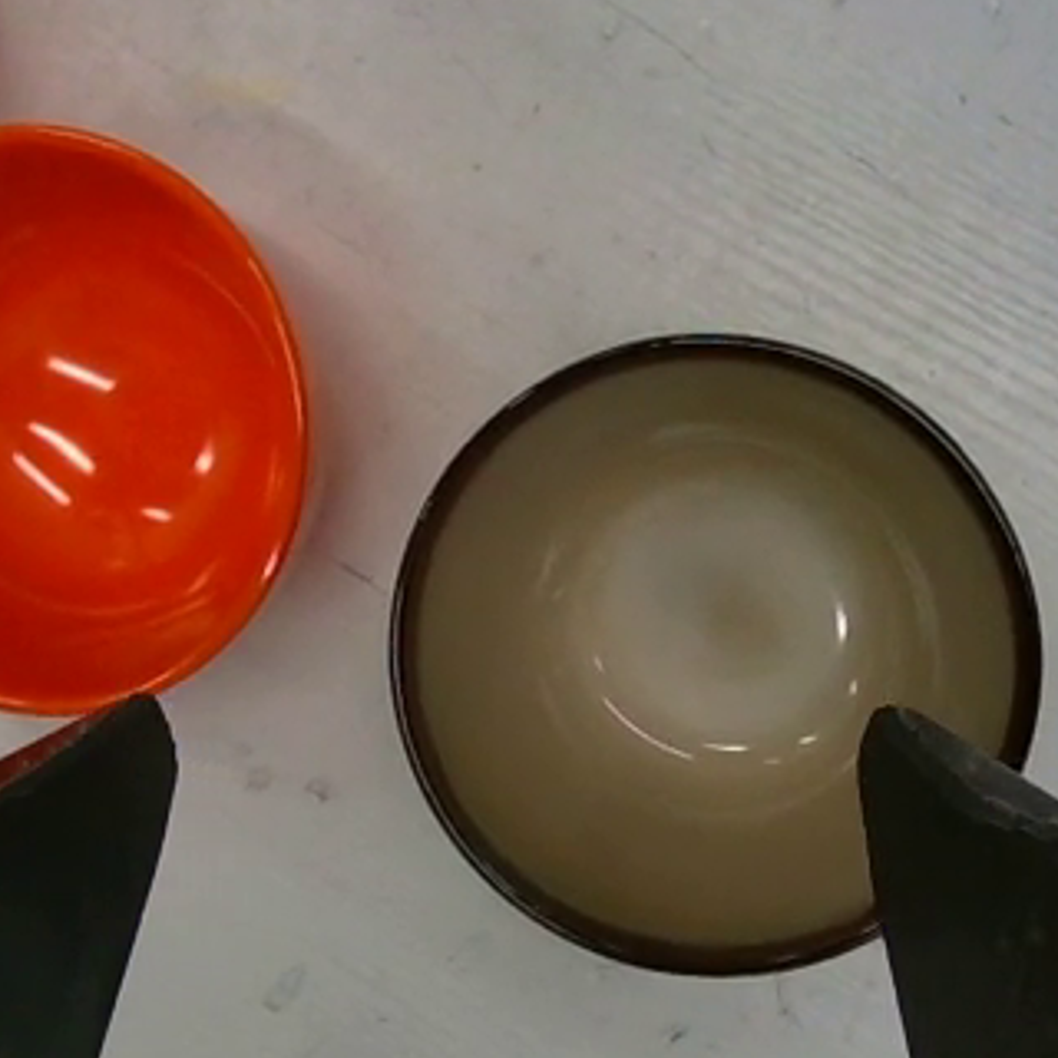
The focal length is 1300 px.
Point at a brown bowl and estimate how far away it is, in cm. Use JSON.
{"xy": [715, 643], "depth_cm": 27.3}
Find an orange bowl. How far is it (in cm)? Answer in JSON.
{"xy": [54, 411], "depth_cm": 27.9}
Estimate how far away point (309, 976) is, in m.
0.31
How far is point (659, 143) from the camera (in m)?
0.27
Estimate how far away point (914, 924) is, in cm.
12.9
